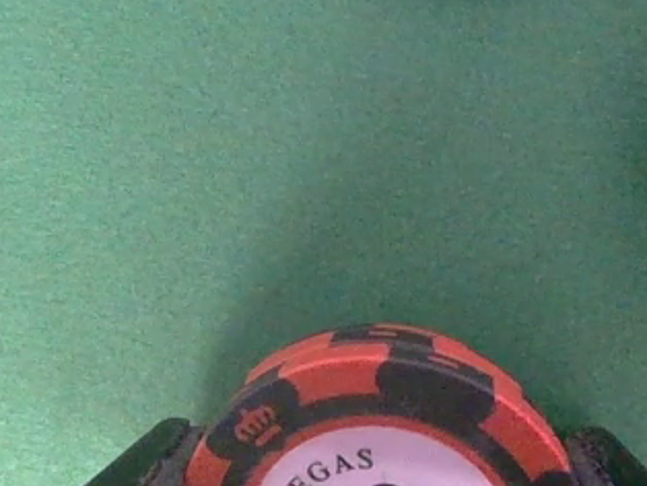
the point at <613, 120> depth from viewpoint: 8 cm
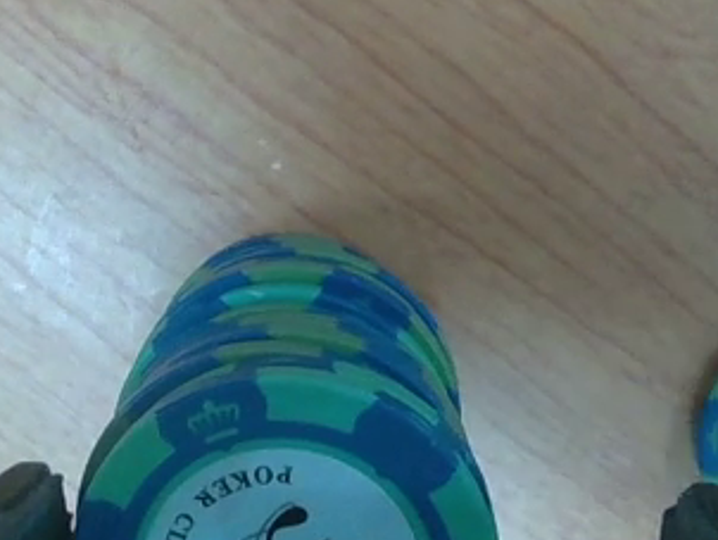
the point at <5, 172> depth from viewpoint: 13 cm
